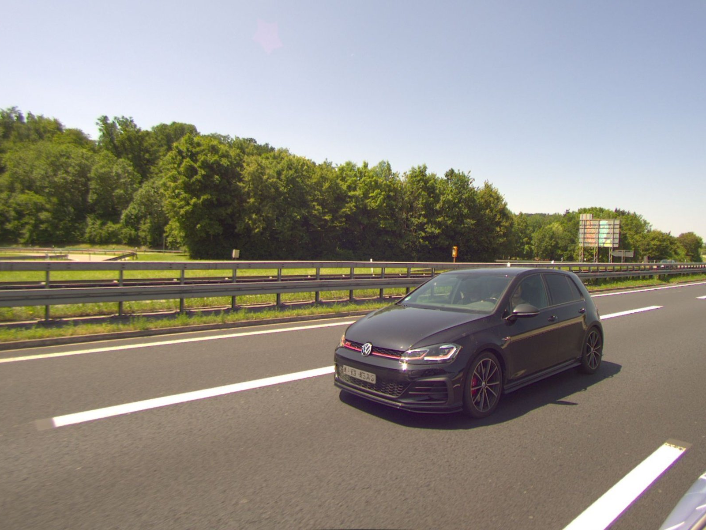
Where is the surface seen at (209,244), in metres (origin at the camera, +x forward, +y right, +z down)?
(46.19, -15.02, -2.06)

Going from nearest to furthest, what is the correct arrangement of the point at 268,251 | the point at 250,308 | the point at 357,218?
the point at 250,308 < the point at 268,251 < the point at 357,218

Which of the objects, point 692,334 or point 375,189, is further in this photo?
point 375,189

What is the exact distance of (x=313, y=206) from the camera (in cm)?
4906

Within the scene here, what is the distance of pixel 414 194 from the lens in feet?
183

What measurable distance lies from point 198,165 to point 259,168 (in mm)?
6001

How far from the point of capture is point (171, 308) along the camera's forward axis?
1098 cm

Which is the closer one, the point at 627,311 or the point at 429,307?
the point at 429,307

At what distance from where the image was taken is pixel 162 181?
156ft

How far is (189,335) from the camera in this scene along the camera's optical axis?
29.7 feet

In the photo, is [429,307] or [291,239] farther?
[291,239]

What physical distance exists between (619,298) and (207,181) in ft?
120

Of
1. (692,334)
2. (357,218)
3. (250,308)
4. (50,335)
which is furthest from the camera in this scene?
(357,218)

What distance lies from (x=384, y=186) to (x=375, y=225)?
15.1ft

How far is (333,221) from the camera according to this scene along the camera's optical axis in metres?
50.2

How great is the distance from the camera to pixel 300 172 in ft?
155

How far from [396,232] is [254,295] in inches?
1657

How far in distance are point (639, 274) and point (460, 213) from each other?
28.4 metres

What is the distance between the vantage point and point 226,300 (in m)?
12.1

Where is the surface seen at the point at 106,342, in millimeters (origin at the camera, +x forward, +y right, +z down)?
(8178, -4526, 1365)

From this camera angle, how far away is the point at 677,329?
972 centimetres

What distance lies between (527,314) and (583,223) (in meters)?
73.9

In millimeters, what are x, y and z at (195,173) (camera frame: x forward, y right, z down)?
(44247, -15791, -8855)
